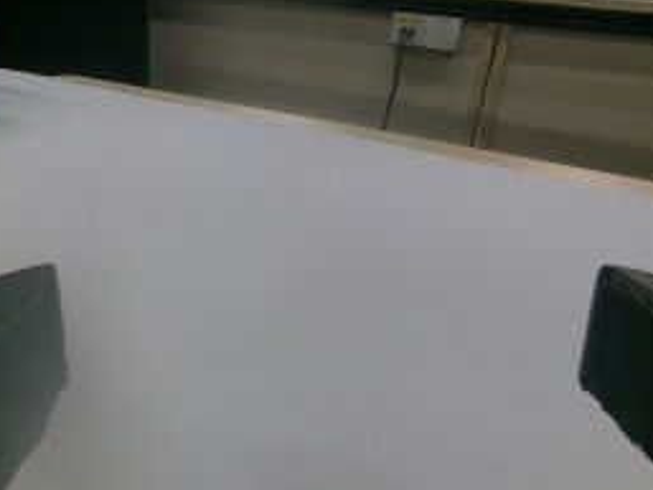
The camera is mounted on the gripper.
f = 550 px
Could you estimate how far the spot at pixel (x=552, y=382) is from the camera in cm? Tell me briefly.
Answer: About 22.6 cm.
How much distance separates the camera from the wall socket at (x=425, y=29) in cm? Tell me briefly.
Answer: Estimated at 141.5 cm.
Where along the depth axis is the spot at pixel (x=26, y=430), counting from the camera in cm? Tell me briefly.
Answer: 7.4 cm or so.
Depth reading at the spot at pixel (x=339, y=148) in cm? Tell me briefly.
Answer: Around 45.3 cm.
The spot at pixel (x=97, y=16) and the wall socket at (x=425, y=29): distance in cm? Tell me briefly.
Answer: Somewhere around 78.8 cm.
Camera distance of the spot at pixel (x=229, y=178) in cm? Tell me briefly.
Answer: Approximately 38.1 cm.
Need depth of the spot at pixel (x=133, y=74) from the camera. In cm, please. Tell me briefly.
Answer: Roughly 131.9 cm.
From the camera, how far is the spot at pixel (x=346, y=222) in cm? Tell me briefly.
Answer: 33.6 cm, roughly.
